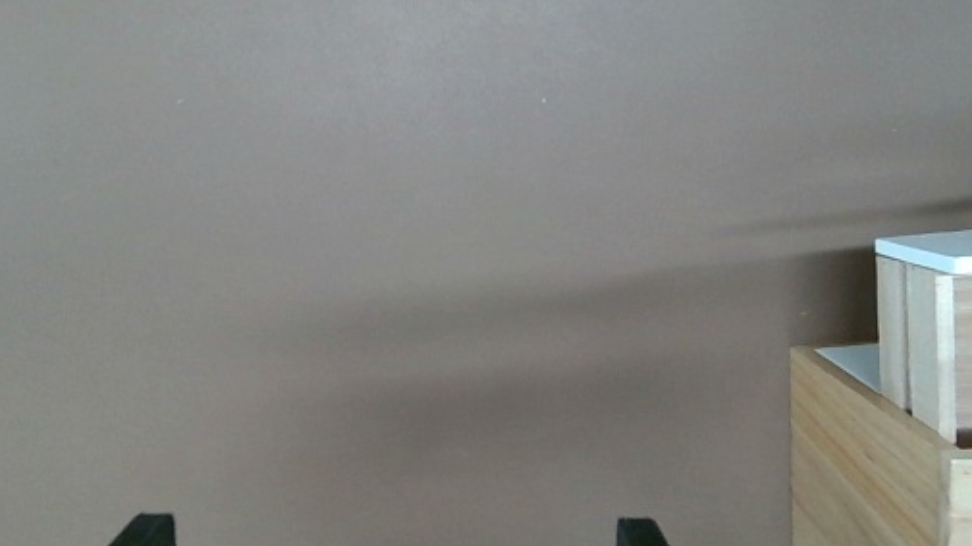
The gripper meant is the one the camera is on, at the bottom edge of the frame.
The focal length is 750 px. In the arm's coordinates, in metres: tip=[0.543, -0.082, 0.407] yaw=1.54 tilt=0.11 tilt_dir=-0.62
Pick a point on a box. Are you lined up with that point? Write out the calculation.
Box: at (922, 537)
Going straight down, the gripper lands at: (465, 234)
Error right in the image ≈ 0.249 m
Error up in the image ≈ -0.138 m
Image right, in the arm's axes = (cos(yaw), sin(yaw)) = (cos(1.54), sin(1.54)) = (0.031, 1.000)
Image up, in the arm's axes = (-sin(yaw), cos(yaw)) = (-1.000, 0.031)
Move = error right × image right + error up × image up = 0.249 × (0.031, 1.000) + (-0.138) × (-1.000, 0.031) = (0.146, 0.245) m
Goal = tip + move = (0.543, -0.082) + (0.146, 0.245) = (0.689, 0.163) m
Distance to move = √(0.146² + 0.245²) = 0.285 m
Lined up (within 0.02 m)? 0.285 ≥ 0.02, so no
